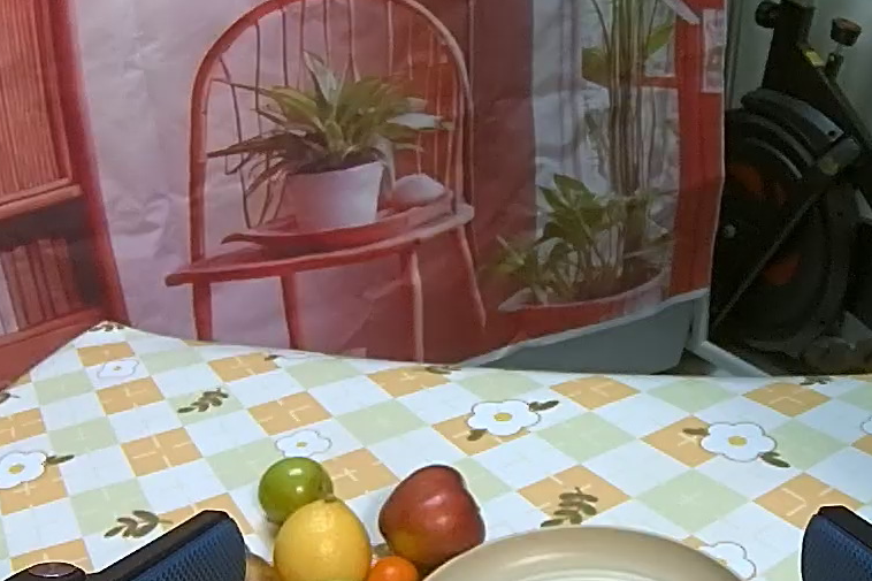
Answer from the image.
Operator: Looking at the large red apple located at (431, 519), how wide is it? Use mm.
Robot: 54
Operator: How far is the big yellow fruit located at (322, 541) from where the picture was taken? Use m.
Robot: 0.444
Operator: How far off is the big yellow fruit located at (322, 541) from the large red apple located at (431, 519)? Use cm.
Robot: 6.2
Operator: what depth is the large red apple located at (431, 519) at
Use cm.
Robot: 46.5
